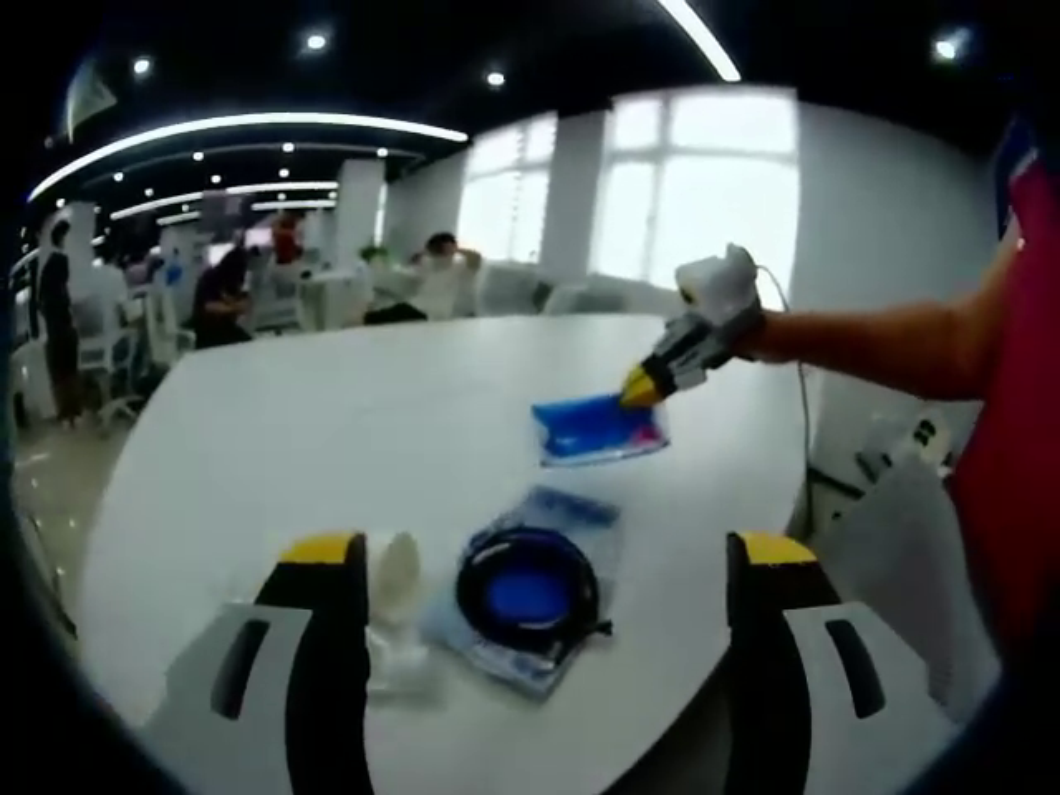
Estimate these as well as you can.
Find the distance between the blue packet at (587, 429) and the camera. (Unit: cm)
36.4 cm
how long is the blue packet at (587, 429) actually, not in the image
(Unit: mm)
131 mm
